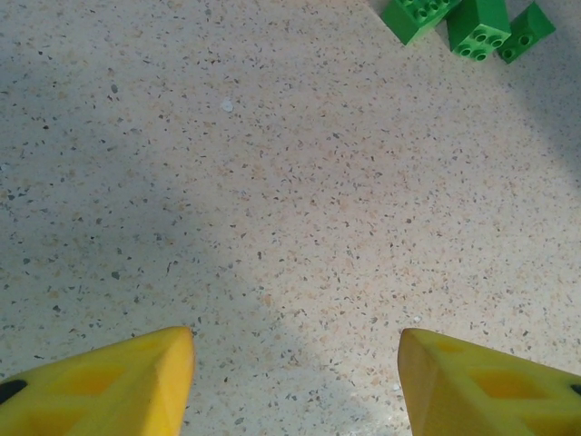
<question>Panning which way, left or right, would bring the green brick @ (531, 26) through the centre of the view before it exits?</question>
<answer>right</answer>
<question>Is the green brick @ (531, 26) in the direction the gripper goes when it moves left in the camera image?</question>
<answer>no</answer>
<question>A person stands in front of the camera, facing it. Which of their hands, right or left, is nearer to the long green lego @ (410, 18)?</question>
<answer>left</answer>
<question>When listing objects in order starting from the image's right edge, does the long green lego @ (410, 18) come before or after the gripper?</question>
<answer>before</answer>
